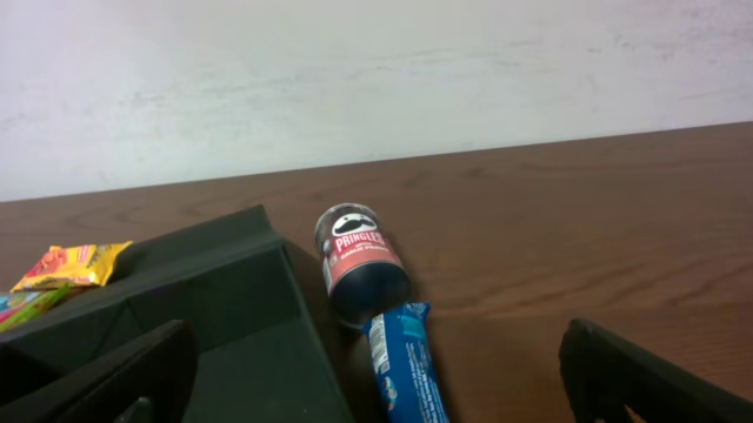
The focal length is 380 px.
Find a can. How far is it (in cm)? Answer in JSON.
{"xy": [367, 280], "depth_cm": 29.0}
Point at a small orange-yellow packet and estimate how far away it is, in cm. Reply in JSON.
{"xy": [79, 266], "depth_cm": 42.1}
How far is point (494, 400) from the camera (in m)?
0.252
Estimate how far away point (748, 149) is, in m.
0.483
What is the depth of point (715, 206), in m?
0.394
